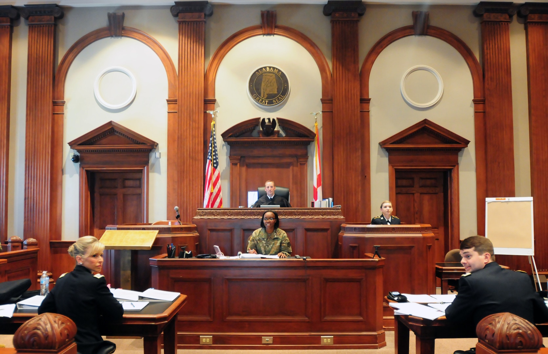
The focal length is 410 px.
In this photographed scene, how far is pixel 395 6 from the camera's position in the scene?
936cm

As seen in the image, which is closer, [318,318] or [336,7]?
[318,318]

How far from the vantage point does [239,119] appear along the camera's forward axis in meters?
9.19

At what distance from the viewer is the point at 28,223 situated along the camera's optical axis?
9016 millimetres

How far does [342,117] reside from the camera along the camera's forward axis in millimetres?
9008

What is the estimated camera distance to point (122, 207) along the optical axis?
941 centimetres

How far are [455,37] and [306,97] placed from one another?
3.63 metres

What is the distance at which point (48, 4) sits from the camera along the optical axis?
9.21 meters

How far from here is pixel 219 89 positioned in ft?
30.5

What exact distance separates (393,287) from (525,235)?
2681 millimetres

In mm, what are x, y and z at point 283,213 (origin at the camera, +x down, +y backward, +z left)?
(565, -6398, -142)

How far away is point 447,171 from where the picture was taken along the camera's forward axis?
9.21m

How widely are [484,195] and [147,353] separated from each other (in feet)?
26.9

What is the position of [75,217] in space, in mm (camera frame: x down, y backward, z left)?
(888, -9164, 4380)

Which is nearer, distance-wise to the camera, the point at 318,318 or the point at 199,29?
the point at 318,318

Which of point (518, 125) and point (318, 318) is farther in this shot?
point (518, 125)

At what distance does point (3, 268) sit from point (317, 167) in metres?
5.81

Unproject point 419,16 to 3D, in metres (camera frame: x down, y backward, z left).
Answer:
(-3.58, -9.23, -3.25)

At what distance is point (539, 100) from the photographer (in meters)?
9.05

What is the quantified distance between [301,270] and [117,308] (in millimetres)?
2452

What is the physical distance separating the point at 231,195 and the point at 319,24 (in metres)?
4.30
